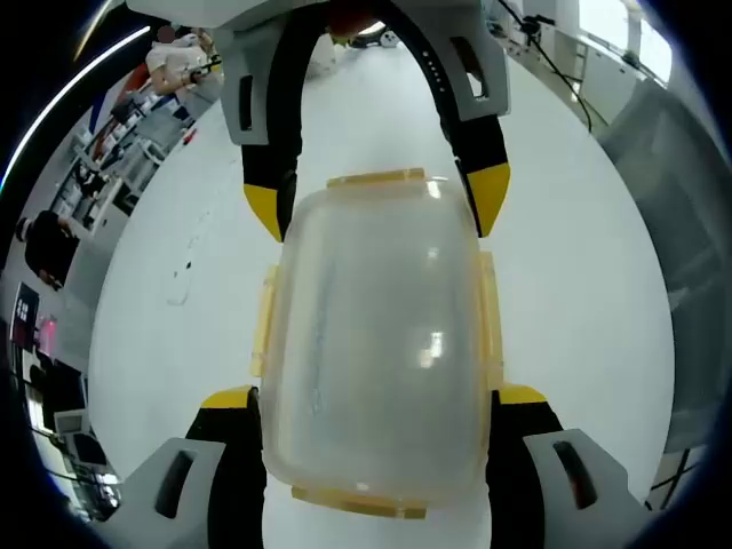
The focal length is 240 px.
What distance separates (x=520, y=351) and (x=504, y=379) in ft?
0.076

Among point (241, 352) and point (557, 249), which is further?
point (241, 352)

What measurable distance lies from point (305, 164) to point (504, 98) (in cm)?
26.6

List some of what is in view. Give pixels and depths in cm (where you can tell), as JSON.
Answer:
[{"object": "clear plastic food container", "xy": [378, 344]}, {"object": "chair", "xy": [675, 230]}, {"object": "white table", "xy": [172, 344], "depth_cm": 22.1}]

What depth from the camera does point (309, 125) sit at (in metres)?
0.330

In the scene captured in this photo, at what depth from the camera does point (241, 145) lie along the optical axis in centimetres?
9.5

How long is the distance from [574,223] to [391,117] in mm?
268

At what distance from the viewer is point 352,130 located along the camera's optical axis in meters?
0.292

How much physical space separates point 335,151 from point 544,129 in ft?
0.964

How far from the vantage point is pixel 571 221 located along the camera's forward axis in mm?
172

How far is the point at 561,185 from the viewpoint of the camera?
0.188m

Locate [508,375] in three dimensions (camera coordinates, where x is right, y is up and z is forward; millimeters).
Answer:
(96, -70, 141)

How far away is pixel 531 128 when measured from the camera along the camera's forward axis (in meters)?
0.231

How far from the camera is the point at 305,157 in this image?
28.8 cm

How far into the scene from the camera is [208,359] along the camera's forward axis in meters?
0.200

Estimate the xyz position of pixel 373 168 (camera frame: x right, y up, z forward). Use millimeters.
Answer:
(1, 117, 248)

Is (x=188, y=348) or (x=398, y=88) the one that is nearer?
(x=188, y=348)
